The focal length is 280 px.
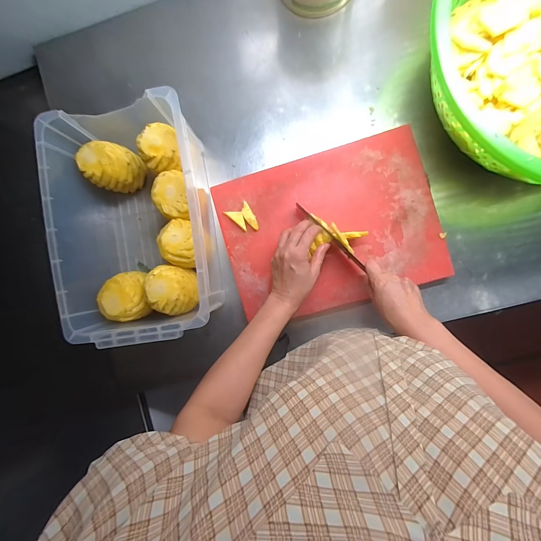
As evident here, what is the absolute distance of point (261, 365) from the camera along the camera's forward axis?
0.443 meters

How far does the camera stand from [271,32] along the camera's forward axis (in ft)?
1.872

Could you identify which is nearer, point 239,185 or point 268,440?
point 268,440

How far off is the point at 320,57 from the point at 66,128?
49.3 cm

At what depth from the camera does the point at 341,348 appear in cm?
31.2

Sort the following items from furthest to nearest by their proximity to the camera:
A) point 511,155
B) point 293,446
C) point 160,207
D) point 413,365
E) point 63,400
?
1. point 63,400
2. point 160,207
3. point 511,155
4. point 413,365
5. point 293,446

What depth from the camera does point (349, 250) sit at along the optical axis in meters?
0.491

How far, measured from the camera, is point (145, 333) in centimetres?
44.4

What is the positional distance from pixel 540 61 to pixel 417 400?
52.4 centimetres

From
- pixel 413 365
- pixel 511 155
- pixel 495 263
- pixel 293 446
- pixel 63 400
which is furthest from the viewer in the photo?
pixel 63 400

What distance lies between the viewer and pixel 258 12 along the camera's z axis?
57.1cm

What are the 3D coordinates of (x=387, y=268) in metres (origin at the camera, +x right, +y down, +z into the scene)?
(0.220, -0.004, 0.533)

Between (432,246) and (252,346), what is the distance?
0.380 m

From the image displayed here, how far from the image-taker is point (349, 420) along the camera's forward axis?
221mm

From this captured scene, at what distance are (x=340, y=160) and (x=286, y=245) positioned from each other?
21.4 centimetres

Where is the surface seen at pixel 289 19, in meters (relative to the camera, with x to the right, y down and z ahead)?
(0.037, -0.502, 0.564)

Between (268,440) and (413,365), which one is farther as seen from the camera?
(413,365)

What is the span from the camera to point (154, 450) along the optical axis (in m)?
0.258

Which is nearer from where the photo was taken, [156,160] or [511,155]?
[511,155]

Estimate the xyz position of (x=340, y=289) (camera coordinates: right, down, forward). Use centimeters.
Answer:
(13.4, 3.7, 54.4)

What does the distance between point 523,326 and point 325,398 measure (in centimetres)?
143.7

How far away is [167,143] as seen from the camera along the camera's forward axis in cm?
48.2

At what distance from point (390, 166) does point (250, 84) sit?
32.9 cm
